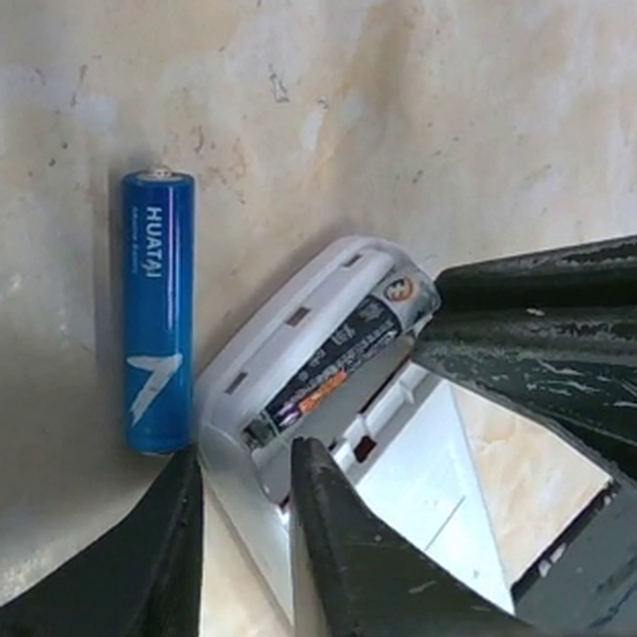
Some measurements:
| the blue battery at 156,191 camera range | 0.125 meters |
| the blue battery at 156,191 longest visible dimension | 0.043 meters |
